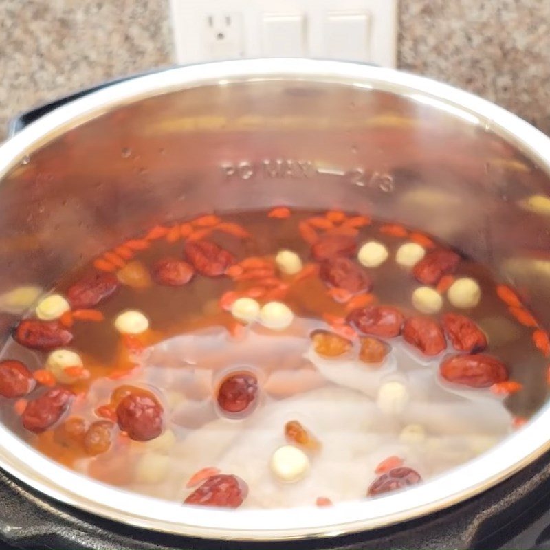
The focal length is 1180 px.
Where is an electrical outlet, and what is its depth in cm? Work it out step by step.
Position in the image: (223, 36)
Opposite edges: (219, 58), (226, 12)
Apparent size = sqrt((226 - 219)^2 + (58 - 12)^2) = 47 px
Physical size: about 3.4 cm
Distance = focal length * physical size / apparent size = 1180 * 3.4 / 47 = 85.4 cm
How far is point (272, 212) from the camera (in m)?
0.909
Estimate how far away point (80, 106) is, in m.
0.799
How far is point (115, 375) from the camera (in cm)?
79.5
